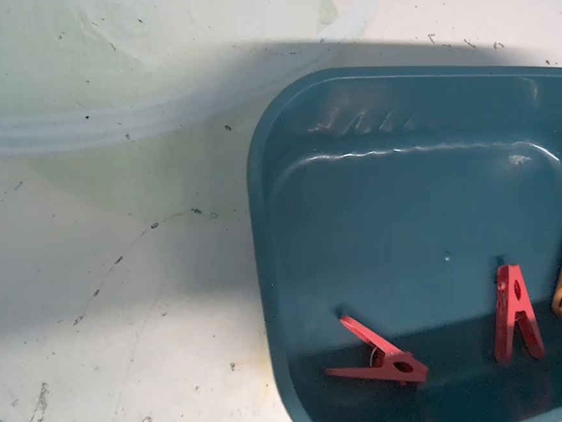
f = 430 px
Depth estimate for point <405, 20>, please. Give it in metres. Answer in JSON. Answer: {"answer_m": 0.290}
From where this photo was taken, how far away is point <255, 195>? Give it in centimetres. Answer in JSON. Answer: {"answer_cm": 18.2}
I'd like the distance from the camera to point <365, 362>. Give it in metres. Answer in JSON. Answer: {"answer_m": 0.233}
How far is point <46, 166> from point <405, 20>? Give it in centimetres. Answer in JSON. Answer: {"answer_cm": 22.7}
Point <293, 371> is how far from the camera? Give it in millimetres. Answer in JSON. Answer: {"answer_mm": 227}
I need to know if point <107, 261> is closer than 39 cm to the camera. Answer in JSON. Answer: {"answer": true}
